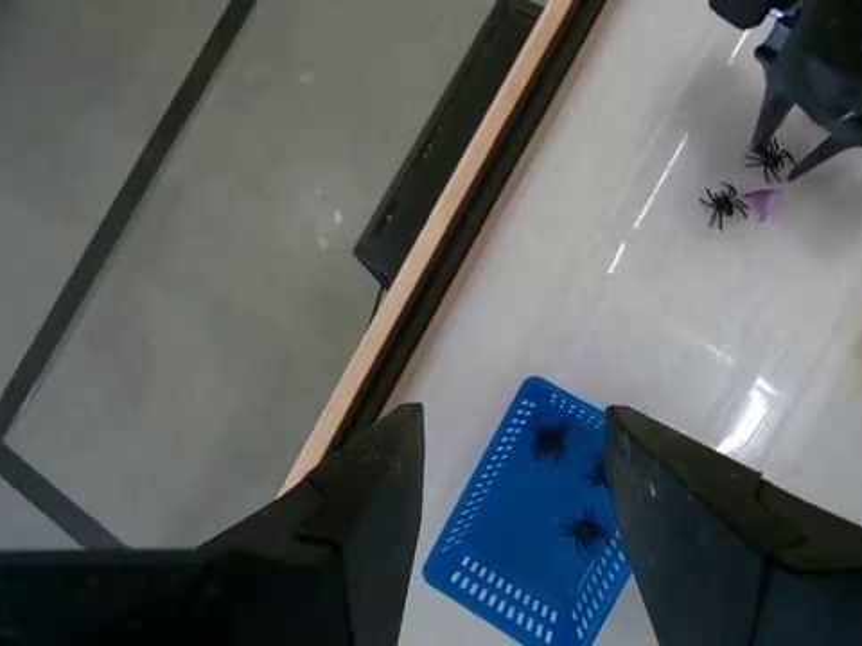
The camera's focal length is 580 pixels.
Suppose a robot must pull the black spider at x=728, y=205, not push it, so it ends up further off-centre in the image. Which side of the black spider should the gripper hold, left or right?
right
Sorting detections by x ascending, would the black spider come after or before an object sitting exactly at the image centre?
after
